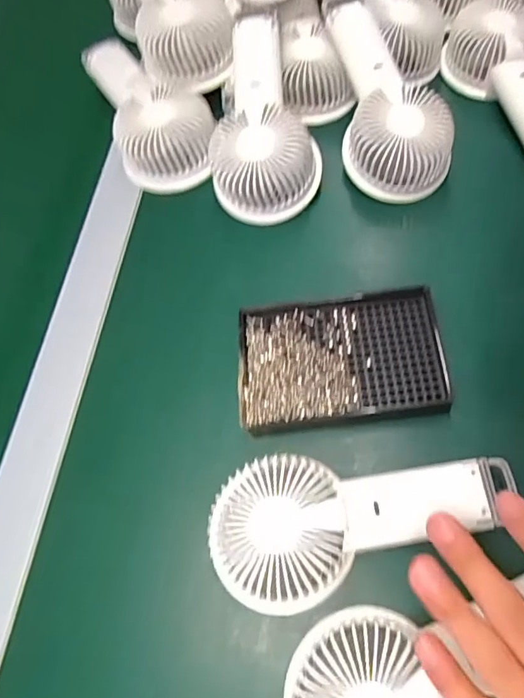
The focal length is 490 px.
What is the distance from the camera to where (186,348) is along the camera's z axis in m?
0.557

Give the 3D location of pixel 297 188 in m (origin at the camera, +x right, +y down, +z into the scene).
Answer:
(0.031, -0.127, 0.397)

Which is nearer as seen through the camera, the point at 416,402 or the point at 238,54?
the point at 416,402

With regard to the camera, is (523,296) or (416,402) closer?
(416,402)

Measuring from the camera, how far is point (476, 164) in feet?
1.403

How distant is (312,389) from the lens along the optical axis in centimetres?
33.1

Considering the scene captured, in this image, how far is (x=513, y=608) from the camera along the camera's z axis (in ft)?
0.642

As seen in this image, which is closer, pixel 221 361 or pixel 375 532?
pixel 375 532

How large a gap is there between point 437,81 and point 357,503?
1.326 feet

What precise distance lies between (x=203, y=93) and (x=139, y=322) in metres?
0.229

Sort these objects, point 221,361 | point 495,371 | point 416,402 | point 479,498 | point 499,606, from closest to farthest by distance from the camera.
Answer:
point 499,606 → point 479,498 → point 416,402 → point 495,371 → point 221,361

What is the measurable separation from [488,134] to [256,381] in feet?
1.039

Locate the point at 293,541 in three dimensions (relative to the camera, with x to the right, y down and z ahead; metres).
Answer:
(0.019, 0.108, 0.270)

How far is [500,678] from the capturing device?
0.186m

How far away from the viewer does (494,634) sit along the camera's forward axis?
0.193 m

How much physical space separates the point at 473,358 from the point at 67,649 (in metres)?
0.559

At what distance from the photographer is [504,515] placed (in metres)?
0.215

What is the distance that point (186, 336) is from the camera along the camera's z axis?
0.553m

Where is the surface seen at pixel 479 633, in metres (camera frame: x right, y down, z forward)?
(0.093, 0.122, 0.193)

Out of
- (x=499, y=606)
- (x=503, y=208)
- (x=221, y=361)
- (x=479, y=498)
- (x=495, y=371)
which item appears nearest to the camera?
(x=499, y=606)

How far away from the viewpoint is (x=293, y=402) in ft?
1.081

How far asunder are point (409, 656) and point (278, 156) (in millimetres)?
343

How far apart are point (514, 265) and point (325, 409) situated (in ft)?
0.714
